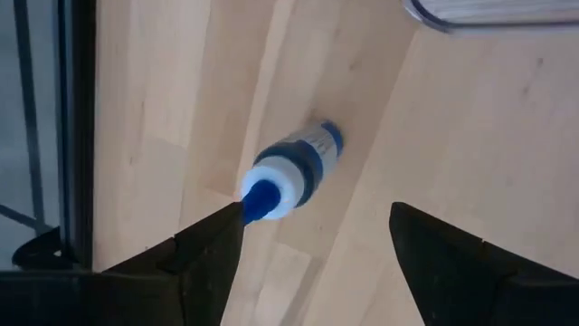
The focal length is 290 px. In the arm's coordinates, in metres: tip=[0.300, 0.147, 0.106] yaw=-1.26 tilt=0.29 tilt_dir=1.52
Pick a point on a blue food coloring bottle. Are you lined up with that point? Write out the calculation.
Blue food coloring bottle: pixel (294, 169)
Spot straight below the gripper: (348, 155)
Error right in the image ≈ -0.018 m
Error up in the image ≈ 0.010 m (measured in the arm's xy plane; from this camera angle, the point appears below the landing spot)
Image right, in the arm's axes = (cos(yaw), sin(yaw)) = (cos(-1.26), sin(-1.26)) = (0.306, -0.952)
Image up, in the arm's axes = (-sin(yaw), cos(yaw)) = (0.952, 0.306)
Move = error right * image right + error up * image up = -0.018 * (0.306, -0.952) + 0.010 * (0.952, 0.306) = (0.004, 0.020) m
Goal = tip + move = (0.300, 0.147) + (0.004, 0.020) = (0.304, 0.167) m
Distance to move = sqrt(0.004^2 + 0.020^2) = 0.02040 m
Lined up (within 0.02 m)? 0.02040 >= 0.02, so no
